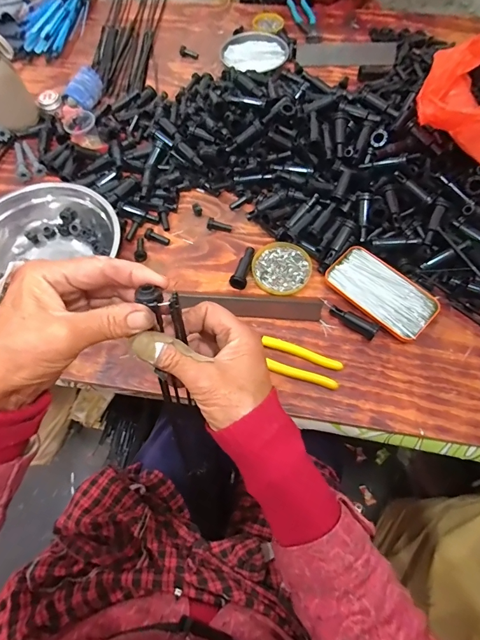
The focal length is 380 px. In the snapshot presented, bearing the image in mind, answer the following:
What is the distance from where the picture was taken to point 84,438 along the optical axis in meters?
1.18

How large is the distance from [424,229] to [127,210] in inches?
17.32

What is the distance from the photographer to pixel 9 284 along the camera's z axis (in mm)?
248

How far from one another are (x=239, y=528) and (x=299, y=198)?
493 mm

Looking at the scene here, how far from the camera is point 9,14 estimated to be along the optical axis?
812 millimetres

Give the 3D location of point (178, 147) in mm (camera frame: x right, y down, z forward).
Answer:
(-101, -284, 617)

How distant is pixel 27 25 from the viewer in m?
0.77

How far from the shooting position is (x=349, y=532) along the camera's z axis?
274 mm

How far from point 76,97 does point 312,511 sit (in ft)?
2.54

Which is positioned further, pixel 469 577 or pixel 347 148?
pixel 469 577

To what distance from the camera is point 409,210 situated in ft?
1.82

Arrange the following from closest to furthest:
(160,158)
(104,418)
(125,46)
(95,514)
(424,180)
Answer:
(95,514), (424,180), (160,158), (125,46), (104,418)

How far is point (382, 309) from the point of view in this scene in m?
0.50

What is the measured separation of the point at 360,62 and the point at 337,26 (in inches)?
6.30

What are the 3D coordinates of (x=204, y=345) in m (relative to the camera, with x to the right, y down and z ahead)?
(-0.031, 0.023, 0.330)

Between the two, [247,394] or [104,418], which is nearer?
[247,394]

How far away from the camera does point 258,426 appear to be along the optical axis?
0.846 feet

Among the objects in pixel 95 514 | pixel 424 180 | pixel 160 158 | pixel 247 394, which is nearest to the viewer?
pixel 247 394

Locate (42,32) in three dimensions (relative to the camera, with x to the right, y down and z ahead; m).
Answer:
(-0.407, -0.594, 0.776)

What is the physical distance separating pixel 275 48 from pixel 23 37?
52.3cm

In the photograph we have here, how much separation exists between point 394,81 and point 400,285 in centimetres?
46.0

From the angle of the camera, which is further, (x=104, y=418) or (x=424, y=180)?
(x=104, y=418)

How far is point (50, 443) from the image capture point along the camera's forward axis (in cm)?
115.9
